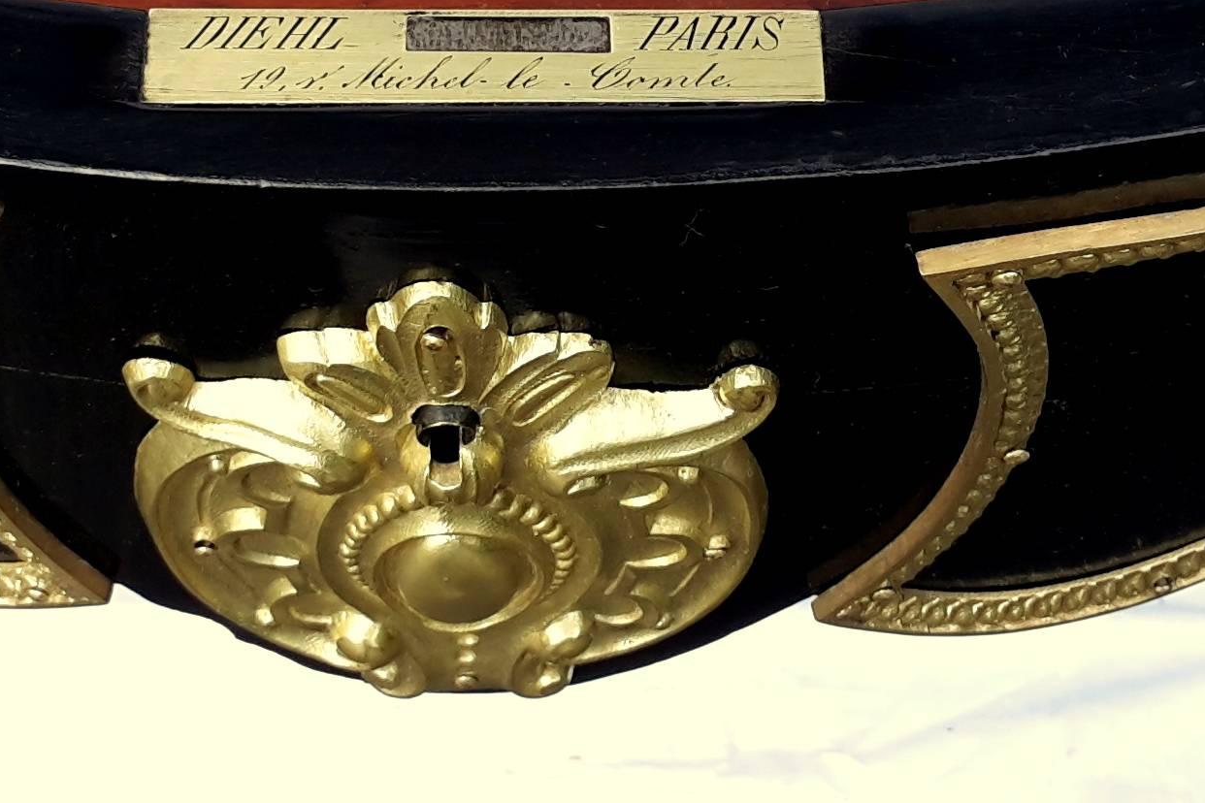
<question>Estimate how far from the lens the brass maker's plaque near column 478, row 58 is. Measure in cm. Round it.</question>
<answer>Approximately 36 centimetres.</answer>
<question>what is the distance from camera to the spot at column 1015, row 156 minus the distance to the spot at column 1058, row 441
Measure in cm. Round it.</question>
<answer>Approximately -6 centimetres.</answer>
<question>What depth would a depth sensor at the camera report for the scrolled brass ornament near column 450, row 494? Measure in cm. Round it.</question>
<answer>Approximately 39 centimetres.</answer>
